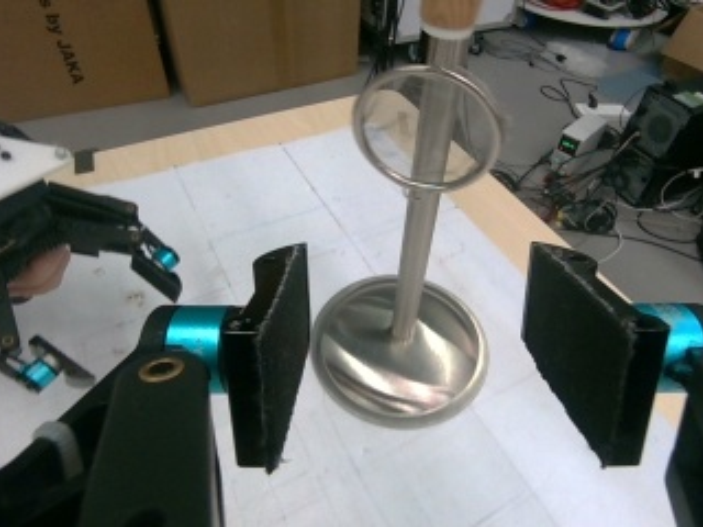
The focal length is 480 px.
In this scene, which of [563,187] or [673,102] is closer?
[673,102]

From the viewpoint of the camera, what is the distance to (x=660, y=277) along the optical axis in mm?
1365

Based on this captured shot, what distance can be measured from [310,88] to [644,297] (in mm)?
1462

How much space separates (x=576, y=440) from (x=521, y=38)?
262.4cm

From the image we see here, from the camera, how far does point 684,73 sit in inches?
86.22

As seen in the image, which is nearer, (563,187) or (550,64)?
(563,187)

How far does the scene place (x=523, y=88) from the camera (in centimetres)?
211.9

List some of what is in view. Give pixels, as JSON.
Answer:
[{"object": "ring", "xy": [429, 130]}]

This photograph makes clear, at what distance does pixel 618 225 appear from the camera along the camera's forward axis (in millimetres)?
1510

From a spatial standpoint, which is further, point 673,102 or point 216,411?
point 673,102

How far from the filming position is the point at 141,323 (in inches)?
16.10

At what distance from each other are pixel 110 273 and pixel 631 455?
45.5cm

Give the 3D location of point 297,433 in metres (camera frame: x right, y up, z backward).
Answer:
(-0.039, -0.124, -0.348)

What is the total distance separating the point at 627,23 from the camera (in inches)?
93.53

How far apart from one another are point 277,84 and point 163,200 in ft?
5.138

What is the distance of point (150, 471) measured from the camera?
51 mm

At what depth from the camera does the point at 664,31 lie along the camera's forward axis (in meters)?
2.555

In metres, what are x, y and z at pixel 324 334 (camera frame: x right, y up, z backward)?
(-0.023, -0.060, -0.402)
